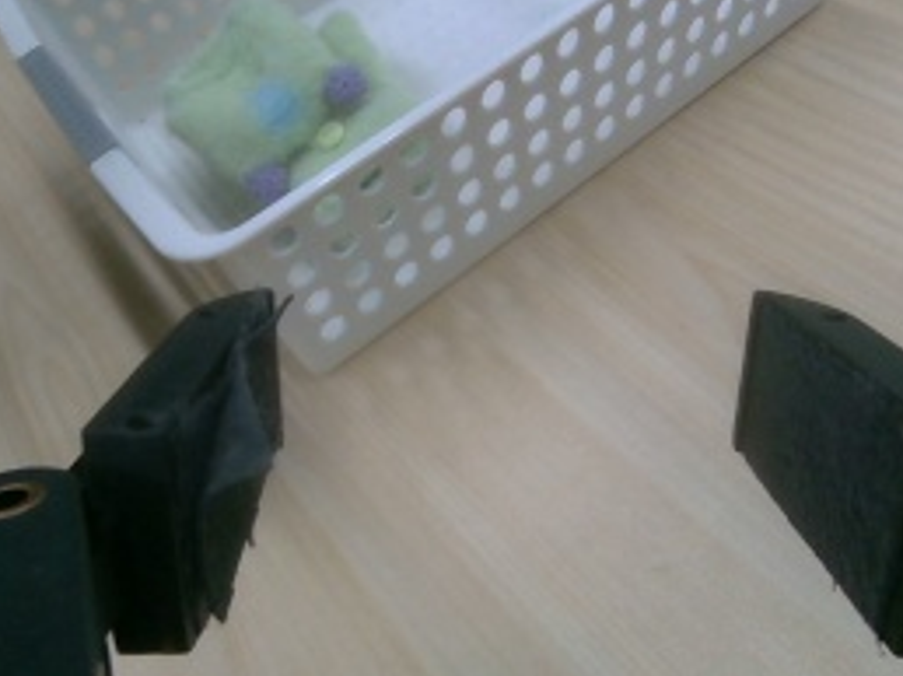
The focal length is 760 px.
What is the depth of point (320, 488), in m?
0.238
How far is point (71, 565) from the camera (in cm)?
5.7
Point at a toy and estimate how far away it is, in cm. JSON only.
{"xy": [285, 92], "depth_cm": 27.3}
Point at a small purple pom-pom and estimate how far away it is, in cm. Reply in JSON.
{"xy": [344, 85], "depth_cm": 27.5}
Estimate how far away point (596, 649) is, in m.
0.195
